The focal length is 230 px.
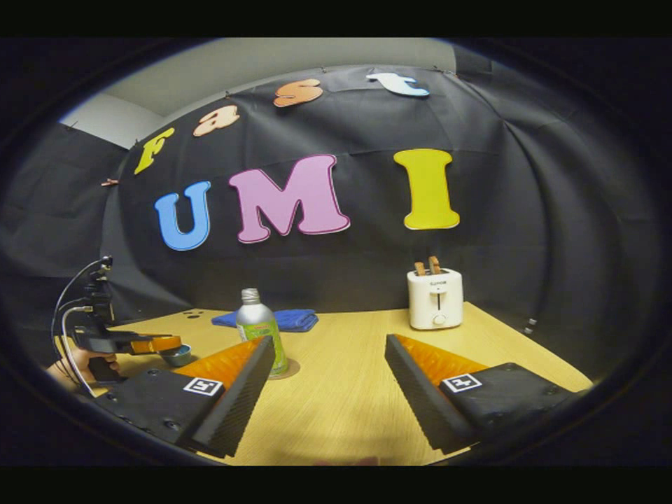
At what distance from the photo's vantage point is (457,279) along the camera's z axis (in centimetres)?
48.4

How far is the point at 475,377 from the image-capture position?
0.231 ft

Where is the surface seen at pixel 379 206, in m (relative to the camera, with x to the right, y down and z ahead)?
(0.134, -0.163, 0.696)

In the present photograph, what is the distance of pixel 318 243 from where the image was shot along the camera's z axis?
2.405ft

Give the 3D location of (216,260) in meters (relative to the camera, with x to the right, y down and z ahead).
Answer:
(-0.451, 0.025, 0.793)

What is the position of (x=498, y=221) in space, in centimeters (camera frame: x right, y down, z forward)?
(54.7, -13.2, 63.3)

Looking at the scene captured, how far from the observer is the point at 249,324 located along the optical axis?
321 mm

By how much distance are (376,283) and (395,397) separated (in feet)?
1.60

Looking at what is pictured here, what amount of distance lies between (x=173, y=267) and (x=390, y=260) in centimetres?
87.7

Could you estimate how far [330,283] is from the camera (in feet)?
2.42

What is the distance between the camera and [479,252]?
65.2 centimetres

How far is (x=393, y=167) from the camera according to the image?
678 millimetres

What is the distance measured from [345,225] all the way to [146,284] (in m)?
0.92

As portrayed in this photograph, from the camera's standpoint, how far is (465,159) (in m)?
0.64

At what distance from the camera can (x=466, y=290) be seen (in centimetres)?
66.5

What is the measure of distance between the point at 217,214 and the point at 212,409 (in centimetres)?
86.4

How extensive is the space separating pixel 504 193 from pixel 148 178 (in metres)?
1.45

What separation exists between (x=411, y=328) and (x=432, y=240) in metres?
0.32
